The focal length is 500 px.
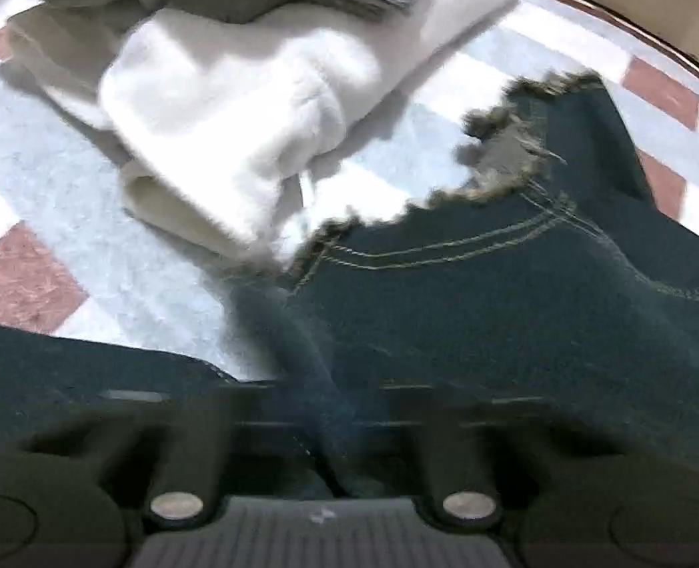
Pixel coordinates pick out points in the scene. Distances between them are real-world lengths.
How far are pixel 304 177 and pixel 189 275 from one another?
74mm

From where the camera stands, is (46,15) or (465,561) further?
(46,15)

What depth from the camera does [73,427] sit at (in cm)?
7.8

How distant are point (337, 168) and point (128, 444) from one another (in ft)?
0.644

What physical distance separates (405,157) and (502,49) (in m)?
0.142

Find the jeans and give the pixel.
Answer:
(547, 327)

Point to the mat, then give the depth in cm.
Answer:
(2,167), 24.1 cm

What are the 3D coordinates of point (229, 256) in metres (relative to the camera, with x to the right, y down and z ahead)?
(-0.052, -0.012, 0.213)

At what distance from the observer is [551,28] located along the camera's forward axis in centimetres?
34.5

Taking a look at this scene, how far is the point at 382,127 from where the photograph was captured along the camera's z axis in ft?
0.870

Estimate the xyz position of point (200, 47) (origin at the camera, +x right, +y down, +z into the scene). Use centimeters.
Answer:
(-6.7, -10.8, 20.3)

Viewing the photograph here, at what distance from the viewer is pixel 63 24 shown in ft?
0.866

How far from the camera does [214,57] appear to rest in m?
0.204

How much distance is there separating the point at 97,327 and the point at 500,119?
0.220 meters

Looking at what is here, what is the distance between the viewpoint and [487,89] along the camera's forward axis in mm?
292

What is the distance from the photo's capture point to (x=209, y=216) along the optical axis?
0.191 metres

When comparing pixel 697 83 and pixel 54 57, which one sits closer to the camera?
pixel 54 57

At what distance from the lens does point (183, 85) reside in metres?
0.201

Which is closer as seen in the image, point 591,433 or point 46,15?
point 591,433
